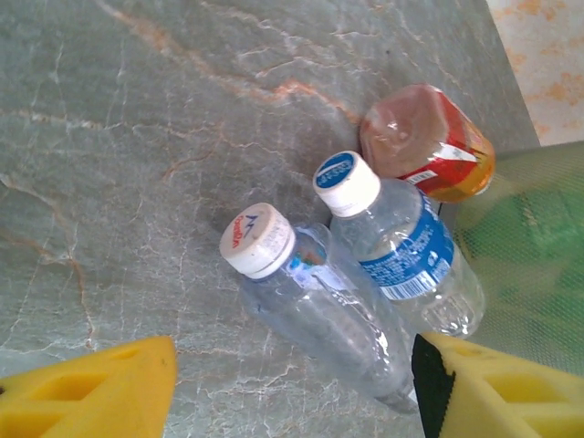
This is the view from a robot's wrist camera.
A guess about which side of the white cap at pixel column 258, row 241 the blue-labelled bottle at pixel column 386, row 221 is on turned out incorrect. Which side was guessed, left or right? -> left
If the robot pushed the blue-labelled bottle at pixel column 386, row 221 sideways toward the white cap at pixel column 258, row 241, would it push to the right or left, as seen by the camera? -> left
